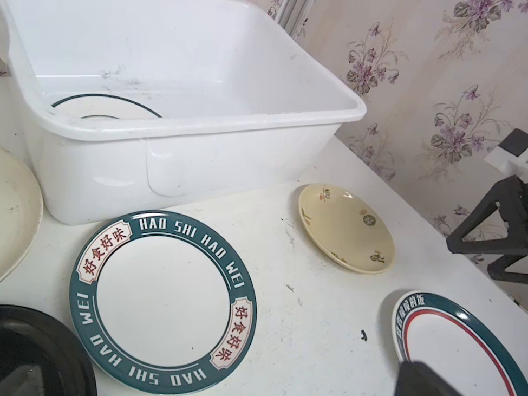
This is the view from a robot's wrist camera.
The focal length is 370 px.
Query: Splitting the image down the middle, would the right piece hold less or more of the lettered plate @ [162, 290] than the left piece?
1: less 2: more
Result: 1: less
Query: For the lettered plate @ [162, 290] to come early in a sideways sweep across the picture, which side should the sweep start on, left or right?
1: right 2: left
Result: 2: left
